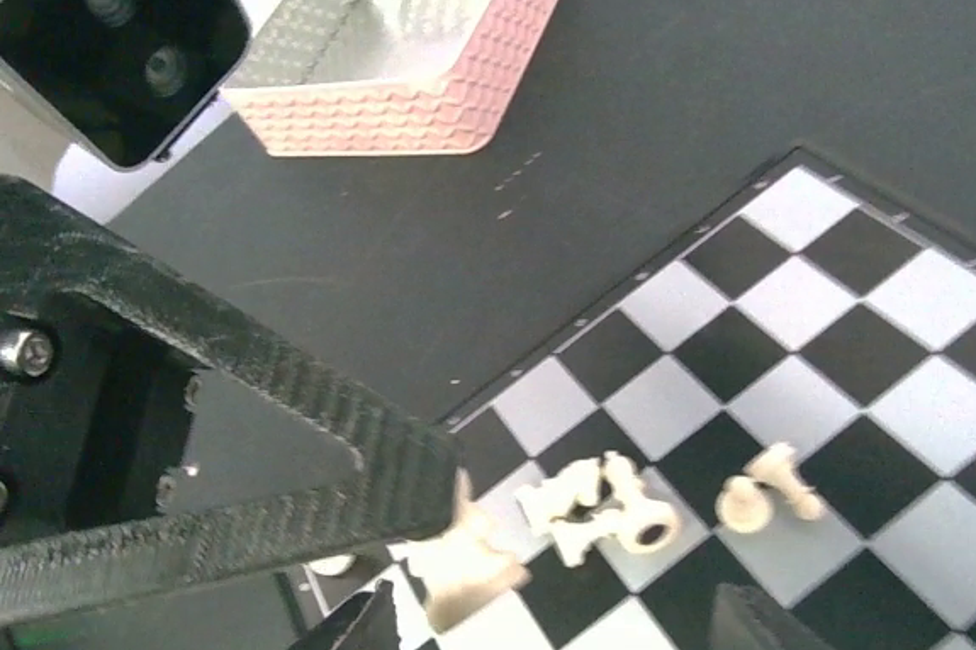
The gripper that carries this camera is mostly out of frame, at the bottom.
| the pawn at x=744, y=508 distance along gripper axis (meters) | 0.100 |
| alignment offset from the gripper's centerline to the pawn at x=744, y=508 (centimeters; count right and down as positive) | 6.0, 5.0 |
